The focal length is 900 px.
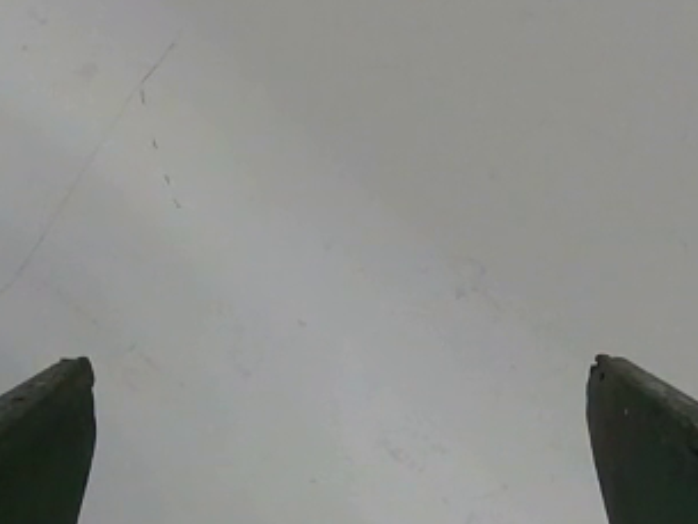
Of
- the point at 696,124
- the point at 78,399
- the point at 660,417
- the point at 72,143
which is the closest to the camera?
the point at 660,417

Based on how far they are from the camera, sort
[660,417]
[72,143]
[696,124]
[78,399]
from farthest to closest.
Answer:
1. [72,143]
2. [696,124]
3. [78,399]
4. [660,417]

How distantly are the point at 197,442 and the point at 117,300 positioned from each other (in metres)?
0.07

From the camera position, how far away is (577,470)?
387 mm

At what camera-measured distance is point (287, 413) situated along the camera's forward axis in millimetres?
393

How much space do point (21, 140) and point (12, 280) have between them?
6.1 centimetres

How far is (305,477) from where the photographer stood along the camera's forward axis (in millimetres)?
399

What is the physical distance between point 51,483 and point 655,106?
0.29 meters

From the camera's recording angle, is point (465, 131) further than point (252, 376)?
No

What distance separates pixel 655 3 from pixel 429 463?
211mm

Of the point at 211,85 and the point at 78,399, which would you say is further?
the point at 211,85

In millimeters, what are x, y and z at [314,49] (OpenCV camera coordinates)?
(-14, -85, 359)

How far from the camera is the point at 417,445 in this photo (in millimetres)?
391

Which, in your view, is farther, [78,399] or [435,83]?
[435,83]

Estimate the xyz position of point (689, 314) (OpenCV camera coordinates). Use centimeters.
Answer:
(14.1, 2.2, 36.8)

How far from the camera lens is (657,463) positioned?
11.5 cm

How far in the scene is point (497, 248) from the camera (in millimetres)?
369

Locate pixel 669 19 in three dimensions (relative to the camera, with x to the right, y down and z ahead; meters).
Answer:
(0.124, -0.094, 0.344)

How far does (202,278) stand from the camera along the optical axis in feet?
1.26

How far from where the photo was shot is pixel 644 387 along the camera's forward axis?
0.407ft

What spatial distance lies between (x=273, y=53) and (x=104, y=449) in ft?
0.63

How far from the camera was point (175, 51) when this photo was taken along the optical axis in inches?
14.32

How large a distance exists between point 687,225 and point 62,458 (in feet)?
0.96
